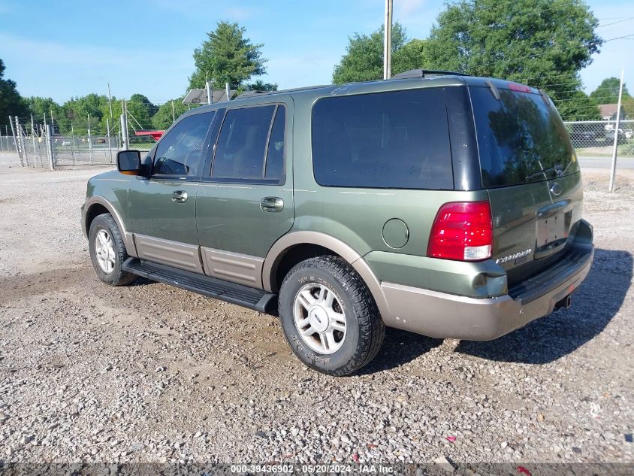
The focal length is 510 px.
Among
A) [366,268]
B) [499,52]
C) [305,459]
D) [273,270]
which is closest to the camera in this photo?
[305,459]

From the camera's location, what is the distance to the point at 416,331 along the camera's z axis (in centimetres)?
314

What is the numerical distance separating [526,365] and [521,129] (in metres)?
1.66

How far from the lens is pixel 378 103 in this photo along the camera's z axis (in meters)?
3.29

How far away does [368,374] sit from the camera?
3.56 metres

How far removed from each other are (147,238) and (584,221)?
12.8 feet

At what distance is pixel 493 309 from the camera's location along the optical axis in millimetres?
2845

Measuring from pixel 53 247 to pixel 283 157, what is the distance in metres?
5.54

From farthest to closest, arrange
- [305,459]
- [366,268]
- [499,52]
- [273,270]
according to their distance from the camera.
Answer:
[499,52], [273,270], [366,268], [305,459]

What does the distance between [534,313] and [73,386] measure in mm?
3057

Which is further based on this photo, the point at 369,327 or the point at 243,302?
the point at 243,302

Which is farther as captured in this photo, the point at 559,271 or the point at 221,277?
the point at 221,277

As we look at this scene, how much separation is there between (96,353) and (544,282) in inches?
131

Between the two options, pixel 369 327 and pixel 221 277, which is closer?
pixel 369 327

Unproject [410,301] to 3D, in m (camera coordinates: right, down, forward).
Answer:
(0.56, 0.38, 3.05)

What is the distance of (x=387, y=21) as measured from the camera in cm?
1610

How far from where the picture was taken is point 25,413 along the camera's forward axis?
3.11m

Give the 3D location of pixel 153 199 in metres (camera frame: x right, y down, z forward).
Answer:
(-1.53, -0.36, 4.75)

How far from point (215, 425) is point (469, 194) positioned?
6.47ft

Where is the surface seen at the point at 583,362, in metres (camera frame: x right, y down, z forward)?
(1.93, 0.90, 3.66)

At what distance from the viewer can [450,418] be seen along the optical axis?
3.00 meters

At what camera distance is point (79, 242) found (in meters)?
8.10

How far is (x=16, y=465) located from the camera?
2622 mm
